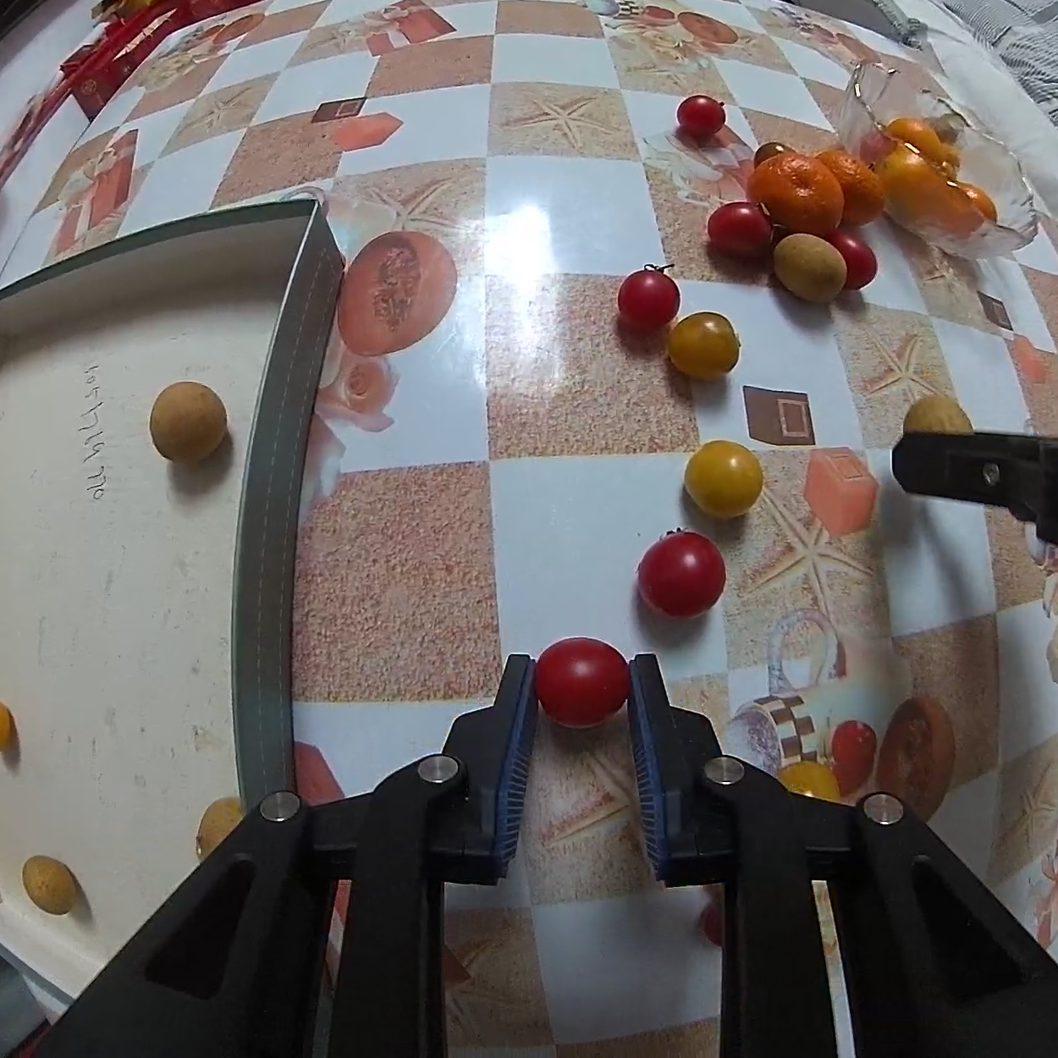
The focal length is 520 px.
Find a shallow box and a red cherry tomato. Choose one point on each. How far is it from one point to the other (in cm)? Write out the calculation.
Shallow box: at (274, 432), depth ≈ 11.4 cm
Red cherry tomato: at (581, 692), depth ≈ 10.8 cm
Offset across the image ≈ 9.8 cm
Depth offset = 11.4 − 10.8 = 0.6 cm
Straight-line distance = √(offset across the image² + depth offset²) = √(9.8² + 0.6²) = 9.8 cm
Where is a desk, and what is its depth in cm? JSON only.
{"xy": [562, 212], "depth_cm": 16.3}
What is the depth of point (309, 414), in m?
0.136
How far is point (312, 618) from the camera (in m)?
0.131
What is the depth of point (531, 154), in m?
0.168
